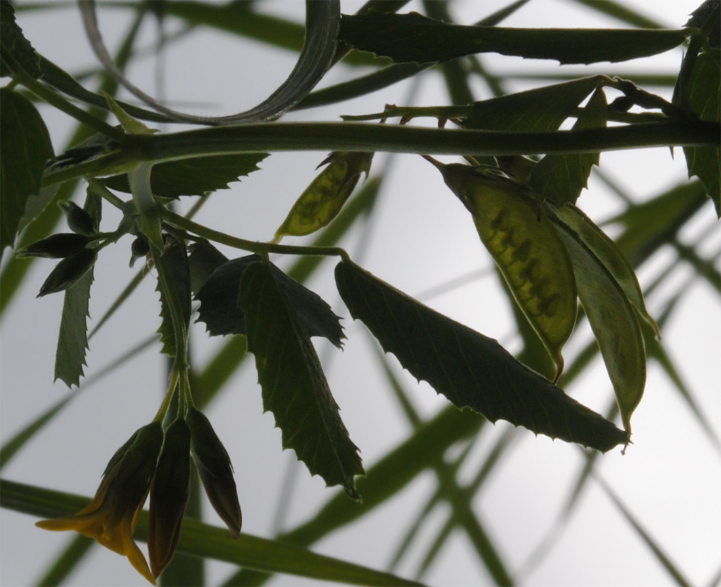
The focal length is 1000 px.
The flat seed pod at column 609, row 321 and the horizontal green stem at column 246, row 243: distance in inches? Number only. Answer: 0.8
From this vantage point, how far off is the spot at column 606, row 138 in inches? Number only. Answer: 1.7
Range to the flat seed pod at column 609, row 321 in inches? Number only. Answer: 2.1
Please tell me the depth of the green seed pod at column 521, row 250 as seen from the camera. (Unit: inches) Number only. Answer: 2.0
